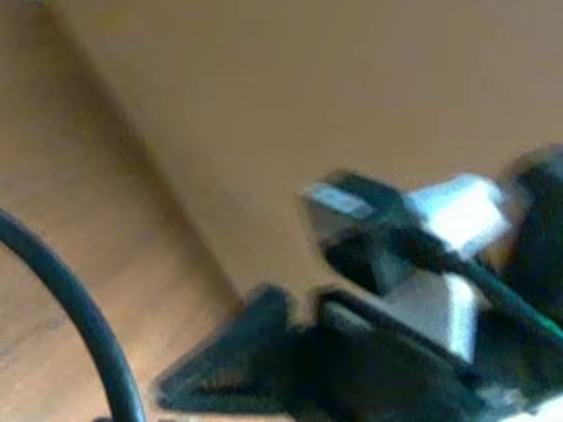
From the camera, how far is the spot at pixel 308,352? 330 mm
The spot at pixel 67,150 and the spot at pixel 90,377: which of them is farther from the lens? The spot at pixel 67,150
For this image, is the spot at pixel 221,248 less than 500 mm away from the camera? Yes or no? No
